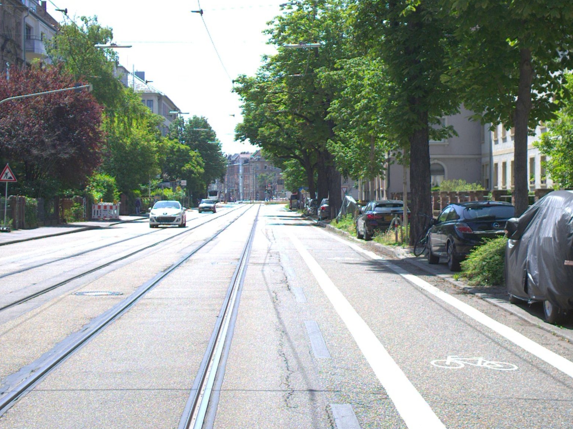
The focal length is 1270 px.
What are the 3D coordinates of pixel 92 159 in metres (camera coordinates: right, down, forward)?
(-10.60, -2.97, 69.12)

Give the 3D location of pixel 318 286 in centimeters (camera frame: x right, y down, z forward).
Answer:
(57, 125, 2242)

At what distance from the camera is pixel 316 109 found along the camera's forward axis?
75.0 m

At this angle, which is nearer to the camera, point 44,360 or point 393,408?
point 393,408

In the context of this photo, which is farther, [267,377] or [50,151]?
[50,151]

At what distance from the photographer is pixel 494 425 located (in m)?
8.94

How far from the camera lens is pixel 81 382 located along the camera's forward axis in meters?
10.5

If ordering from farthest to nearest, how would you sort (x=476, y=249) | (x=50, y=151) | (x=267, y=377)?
1. (x=50, y=151)
2. (x=476, y=249)
3. (x=267, y=377)

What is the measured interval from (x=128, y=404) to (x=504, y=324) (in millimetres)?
8065

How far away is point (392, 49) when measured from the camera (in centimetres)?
3426

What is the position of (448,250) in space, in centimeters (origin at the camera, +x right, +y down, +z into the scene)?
(347, 77, 2723)

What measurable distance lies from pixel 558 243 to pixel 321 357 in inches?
192

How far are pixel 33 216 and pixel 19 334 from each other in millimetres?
47358

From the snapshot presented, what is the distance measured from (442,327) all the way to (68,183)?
2125 inches

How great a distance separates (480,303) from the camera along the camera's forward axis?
19.7 m

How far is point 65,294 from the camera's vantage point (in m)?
19.8

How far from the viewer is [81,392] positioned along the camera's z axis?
9965 mm

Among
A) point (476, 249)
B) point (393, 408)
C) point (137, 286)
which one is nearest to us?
point (393, 408)

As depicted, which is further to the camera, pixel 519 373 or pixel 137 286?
pixel 137 286

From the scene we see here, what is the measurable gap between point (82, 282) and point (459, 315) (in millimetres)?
8032

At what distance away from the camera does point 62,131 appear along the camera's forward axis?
221 feet

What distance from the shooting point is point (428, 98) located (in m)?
33.1

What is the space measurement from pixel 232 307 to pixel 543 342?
5.11 m
